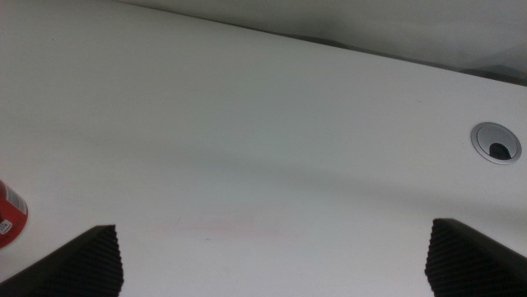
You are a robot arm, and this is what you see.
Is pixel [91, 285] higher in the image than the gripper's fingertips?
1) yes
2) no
2) no
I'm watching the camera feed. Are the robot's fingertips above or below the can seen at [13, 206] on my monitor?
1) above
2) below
2) below
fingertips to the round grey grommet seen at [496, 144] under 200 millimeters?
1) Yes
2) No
2) No
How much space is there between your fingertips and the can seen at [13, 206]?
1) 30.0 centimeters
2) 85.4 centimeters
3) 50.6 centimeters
1) 30.0 centimeters
